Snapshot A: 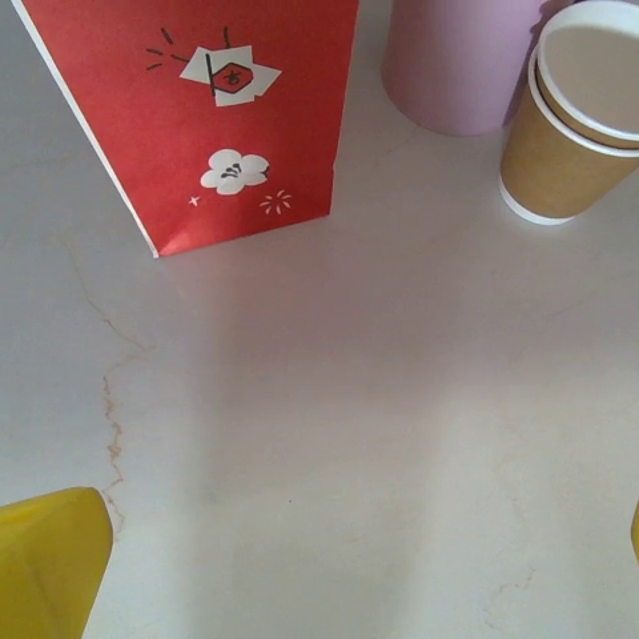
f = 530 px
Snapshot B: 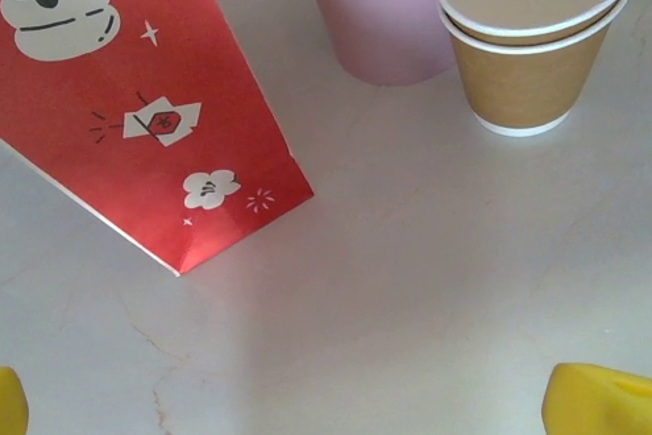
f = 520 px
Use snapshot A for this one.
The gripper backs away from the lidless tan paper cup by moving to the left.
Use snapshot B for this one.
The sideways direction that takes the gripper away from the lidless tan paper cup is left.
